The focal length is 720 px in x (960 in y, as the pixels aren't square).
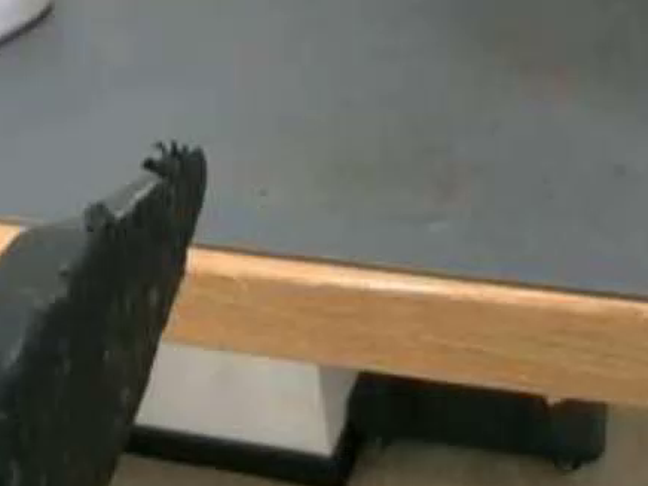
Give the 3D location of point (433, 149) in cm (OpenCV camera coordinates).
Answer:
(4.2, -2.7, 27.2)

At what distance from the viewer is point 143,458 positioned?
141.4 cm

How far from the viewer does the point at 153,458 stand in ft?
4.619

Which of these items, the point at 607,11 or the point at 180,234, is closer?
the point at 180,234

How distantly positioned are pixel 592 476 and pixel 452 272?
104.0cm

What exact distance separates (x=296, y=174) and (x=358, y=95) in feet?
0.189

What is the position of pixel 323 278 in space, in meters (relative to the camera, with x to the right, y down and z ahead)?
(0.001, 0.008, 0.238)

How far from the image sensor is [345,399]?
4.137 feet

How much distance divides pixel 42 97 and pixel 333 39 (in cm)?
14.4

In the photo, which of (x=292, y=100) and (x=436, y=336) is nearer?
(x=436, y=336)

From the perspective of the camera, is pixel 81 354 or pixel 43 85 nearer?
pixel 81 354

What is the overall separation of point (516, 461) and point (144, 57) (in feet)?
3.155

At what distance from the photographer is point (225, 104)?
33.6cm

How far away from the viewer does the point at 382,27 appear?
38.1cm

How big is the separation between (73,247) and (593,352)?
6.16 inches

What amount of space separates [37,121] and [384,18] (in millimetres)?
172

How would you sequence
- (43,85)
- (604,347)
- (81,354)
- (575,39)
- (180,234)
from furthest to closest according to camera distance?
(43,85), (575,39), (604,347), (180,234), (81,354)

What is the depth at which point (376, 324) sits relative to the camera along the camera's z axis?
236mm

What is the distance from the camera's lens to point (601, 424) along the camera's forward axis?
1.143 metres

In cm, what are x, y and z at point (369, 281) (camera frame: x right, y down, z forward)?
(1.5, 0.9, 23.2)

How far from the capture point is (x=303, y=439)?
1247 millimetres

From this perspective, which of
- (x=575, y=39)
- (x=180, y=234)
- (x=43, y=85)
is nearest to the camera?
(x=180, y=234)

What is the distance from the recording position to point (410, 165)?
0.268 meters
